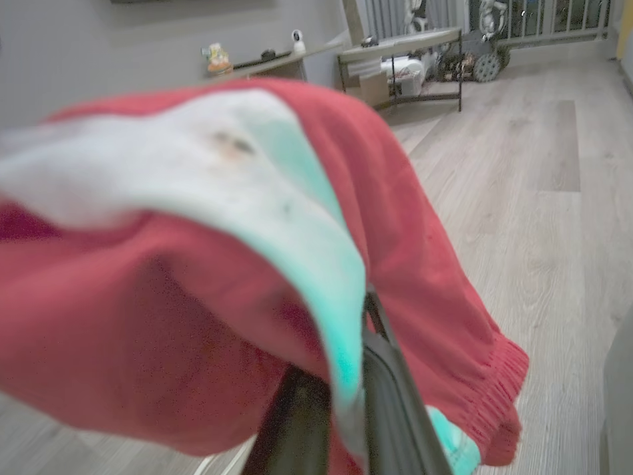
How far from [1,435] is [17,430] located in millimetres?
44

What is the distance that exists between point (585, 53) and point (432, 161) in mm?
2505

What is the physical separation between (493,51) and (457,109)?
3.416ft

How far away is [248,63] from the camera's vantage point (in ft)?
6.92

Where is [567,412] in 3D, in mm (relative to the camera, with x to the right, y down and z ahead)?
(422, 296, 520)

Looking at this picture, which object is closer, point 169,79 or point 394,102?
point 169,79

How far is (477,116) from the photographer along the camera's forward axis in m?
1.97

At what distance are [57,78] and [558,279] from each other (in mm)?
1910

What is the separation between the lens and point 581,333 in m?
0.63

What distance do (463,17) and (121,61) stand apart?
121.11 inches

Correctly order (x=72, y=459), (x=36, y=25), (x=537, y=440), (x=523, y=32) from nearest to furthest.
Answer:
(x=537, y=440), (x=72, y=459), (x=36, y=25), (x=523, y=32)

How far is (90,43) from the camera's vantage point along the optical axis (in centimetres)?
148.8

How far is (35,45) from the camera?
1.34 m

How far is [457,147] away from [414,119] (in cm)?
69.7

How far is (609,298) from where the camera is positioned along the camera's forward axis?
67.5 cm

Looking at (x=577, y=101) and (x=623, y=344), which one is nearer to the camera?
(x=623, y=344)

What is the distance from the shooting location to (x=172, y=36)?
1768 millimetres

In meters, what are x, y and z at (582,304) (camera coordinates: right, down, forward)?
(0.586, 0.149, 0.683)

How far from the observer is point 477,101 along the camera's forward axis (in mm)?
2259

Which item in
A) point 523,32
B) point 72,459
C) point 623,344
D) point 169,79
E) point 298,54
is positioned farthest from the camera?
point 523,32

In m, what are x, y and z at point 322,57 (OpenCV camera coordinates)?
(0.045, -1.178, 2.186)

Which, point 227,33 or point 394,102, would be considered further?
point 394,102

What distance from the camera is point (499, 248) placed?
0.91 m
